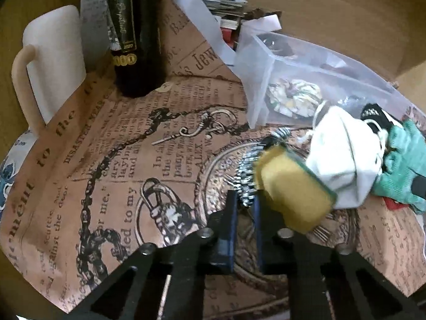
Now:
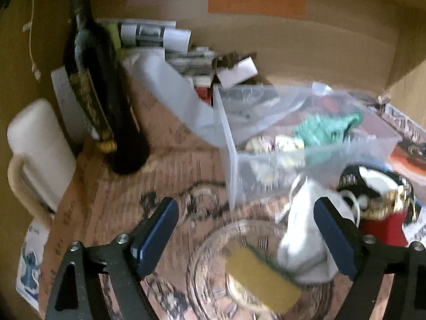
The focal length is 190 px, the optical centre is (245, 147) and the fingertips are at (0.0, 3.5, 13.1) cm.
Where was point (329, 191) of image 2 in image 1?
[354, 119]
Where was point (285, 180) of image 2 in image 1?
[305, 111]
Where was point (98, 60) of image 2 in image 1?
out of view
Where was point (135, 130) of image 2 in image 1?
[158, 50]
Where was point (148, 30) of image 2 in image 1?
out of view
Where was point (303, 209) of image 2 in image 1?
[330, 126]
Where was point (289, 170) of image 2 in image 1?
[308, 104]
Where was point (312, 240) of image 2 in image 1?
[342, 155]
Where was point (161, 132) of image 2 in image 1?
[183, 57]
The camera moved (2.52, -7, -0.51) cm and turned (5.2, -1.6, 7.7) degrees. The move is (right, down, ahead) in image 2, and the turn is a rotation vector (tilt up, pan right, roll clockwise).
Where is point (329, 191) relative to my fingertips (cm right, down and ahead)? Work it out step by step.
Same point in image 1: (354, 119)
Lens distortion: too large to triangulate
Estimated depth ≈ 16.3 cm
Right of the camera ≈ 7.9 cm
Down from the camera ≈ 4.1 cm
From the fingertips = (right, down, depth) - fingertips = (7.9, 4.1, 16.3) - (0.0, 3.5, 13.1) = (7.9, 0.6, 3.2) cm
Is that point where the fingertips would close? no
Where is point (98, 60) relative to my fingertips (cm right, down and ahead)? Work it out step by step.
Same point in image 1: out of view, so can't triangulate
Estimated depth ≈ 15.1 cm
Right of the camera ≈ -16.9 cm
Down from the camera ≈ -10.1 cm
From the fingertips = (right, down, depth) - fingertips = (-16.9, -10.1, 15.1) - (0.0, 3.5, 13.1) = (-16.9, -13.6, 2.0) cm
Is that point where the fingertips would close? no
